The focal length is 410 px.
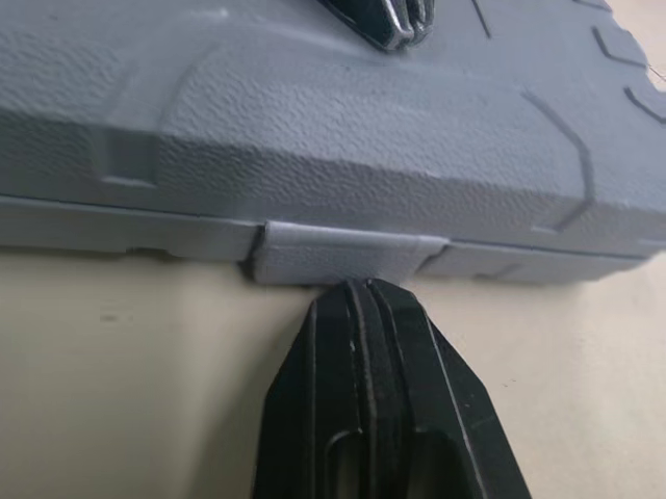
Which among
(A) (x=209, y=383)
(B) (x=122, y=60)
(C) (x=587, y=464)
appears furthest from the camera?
(C) (x=587, y=464)

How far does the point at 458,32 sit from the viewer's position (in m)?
0.094

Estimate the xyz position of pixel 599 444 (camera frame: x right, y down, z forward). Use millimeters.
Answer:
(72, 53, 111)

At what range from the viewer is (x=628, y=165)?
91 mm

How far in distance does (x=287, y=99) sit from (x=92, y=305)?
57mm

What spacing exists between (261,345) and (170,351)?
1.9cm

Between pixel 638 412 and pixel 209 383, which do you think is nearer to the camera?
pixel 209 383

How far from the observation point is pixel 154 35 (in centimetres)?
6.4

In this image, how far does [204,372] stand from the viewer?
8.4 centimetres

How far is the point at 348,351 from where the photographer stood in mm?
66

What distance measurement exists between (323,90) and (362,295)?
38 millimetres

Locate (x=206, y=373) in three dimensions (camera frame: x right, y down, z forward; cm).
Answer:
(-2.6, 2.5, 8.4)

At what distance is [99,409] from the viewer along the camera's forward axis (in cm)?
7.6

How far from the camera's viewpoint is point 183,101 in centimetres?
6.2

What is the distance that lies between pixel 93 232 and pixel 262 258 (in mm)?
32

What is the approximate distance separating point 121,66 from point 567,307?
0.447ft

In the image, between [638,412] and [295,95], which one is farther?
[638,412]

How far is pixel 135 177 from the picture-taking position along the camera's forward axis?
2.59 inches

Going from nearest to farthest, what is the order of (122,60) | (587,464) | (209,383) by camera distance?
(122,60) → (209,383) → (587,464)

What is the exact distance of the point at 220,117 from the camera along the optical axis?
63 mm

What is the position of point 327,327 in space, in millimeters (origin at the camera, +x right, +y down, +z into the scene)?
(-1, 13, 71)

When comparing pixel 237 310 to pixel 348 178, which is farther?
pixel 237 310
